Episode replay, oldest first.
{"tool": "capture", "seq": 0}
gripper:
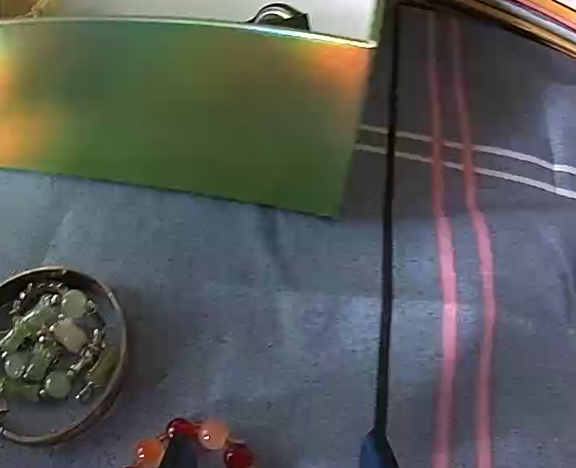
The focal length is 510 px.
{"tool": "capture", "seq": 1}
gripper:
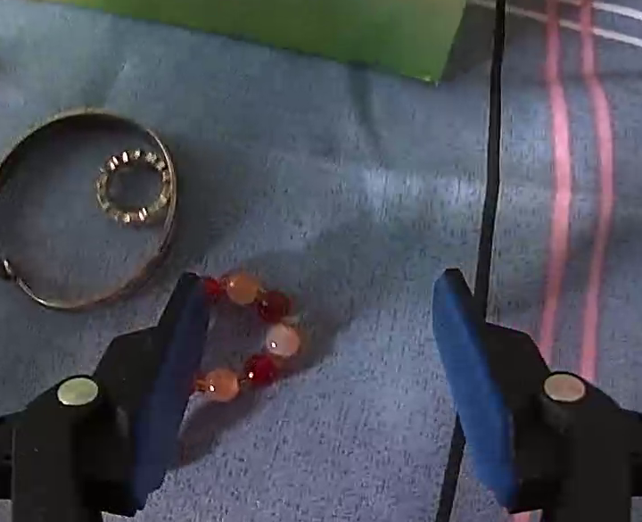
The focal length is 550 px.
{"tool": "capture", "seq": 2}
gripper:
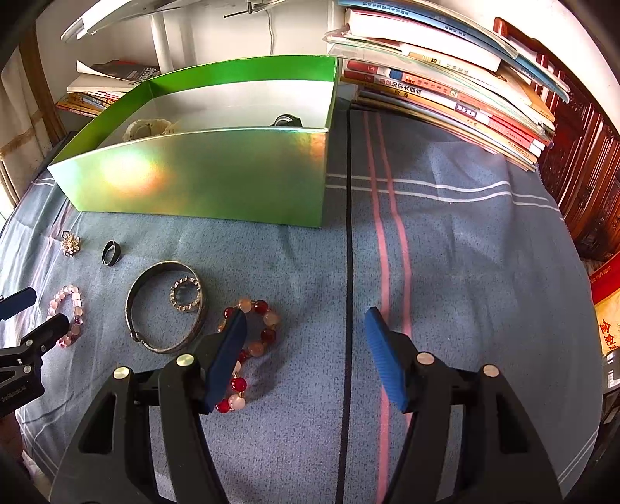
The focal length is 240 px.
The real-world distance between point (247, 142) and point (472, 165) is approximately 223 millimeters.
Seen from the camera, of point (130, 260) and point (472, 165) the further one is point (472, 165).
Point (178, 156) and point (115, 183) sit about 78 millimeters from each other.
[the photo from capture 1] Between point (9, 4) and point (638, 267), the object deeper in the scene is point (9, 4).
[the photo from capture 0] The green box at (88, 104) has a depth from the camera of 157 millimeters.
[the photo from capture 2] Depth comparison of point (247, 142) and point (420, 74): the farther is point (420, 74).
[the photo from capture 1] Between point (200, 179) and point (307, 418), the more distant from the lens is point (200, 179).
